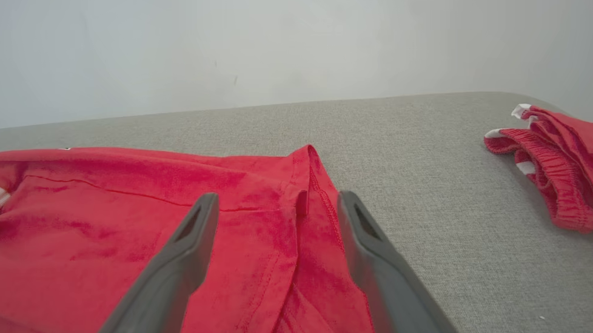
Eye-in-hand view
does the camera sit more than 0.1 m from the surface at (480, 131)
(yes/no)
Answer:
Yes.
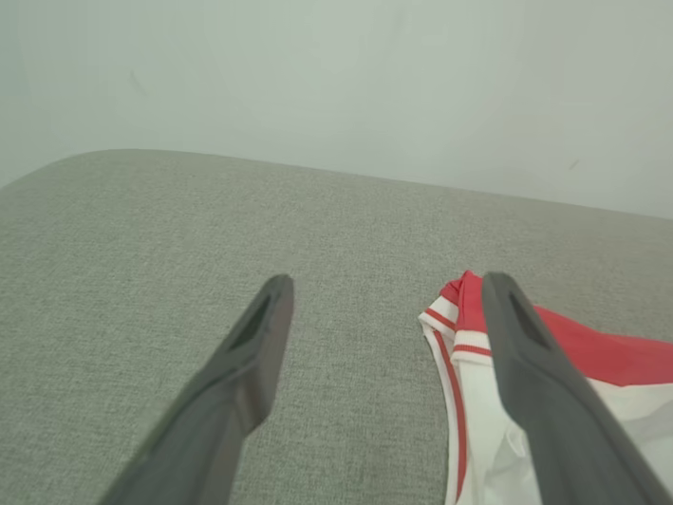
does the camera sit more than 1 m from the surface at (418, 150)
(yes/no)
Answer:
No.
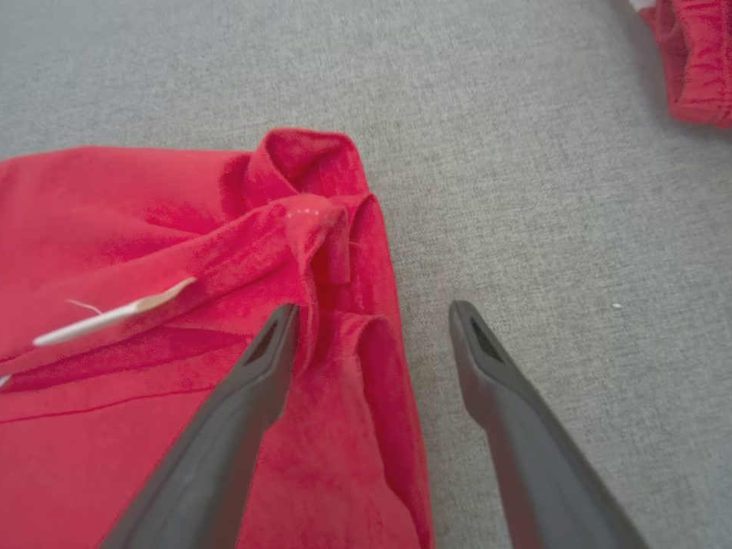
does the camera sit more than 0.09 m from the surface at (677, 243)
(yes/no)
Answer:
Yes.
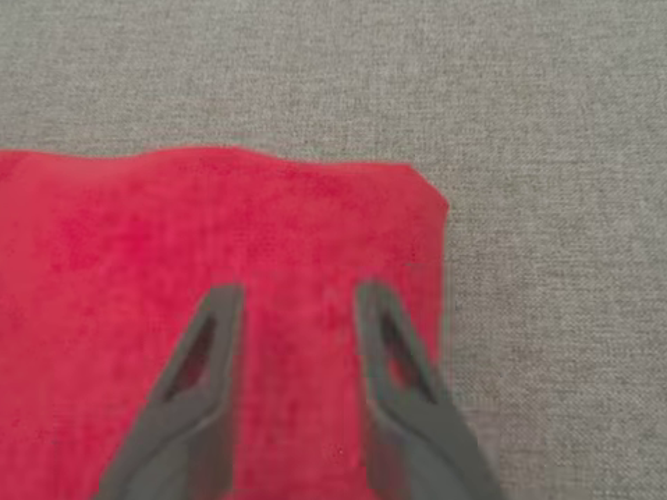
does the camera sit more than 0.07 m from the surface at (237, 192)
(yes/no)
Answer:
Yes.
